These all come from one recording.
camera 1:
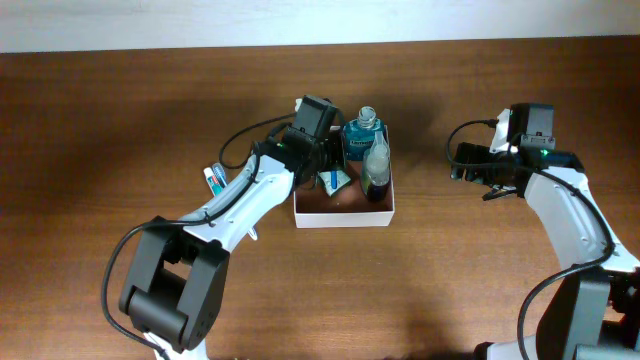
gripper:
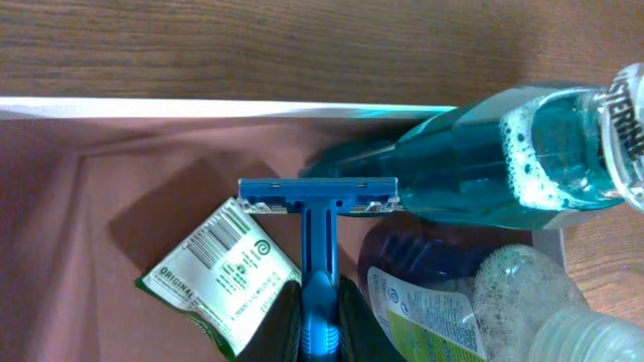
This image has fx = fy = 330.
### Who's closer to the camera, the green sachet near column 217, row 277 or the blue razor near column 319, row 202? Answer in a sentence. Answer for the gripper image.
In the depth comparison of the green sachet near column 217, row 277 and the blue razor near column 319, row 202, the closer one is the blue razor.

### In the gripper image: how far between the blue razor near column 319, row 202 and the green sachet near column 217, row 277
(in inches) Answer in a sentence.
The direct distance between the blue razor near column 319, row 202 and the green sachet near column 217, row 277 works out to 3.3 inches.

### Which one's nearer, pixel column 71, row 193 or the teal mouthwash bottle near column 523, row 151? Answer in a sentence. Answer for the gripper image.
Between pixel column 71, row 193 and the teal mouthwash bottle near column 523, row 151, the one closer to the camera is the teal mouthwash bottle near column 523, row 151.

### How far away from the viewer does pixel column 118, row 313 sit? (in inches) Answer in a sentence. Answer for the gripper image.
Looking through the camera, pixel column 118, row 313 is about 6.1 inches away.

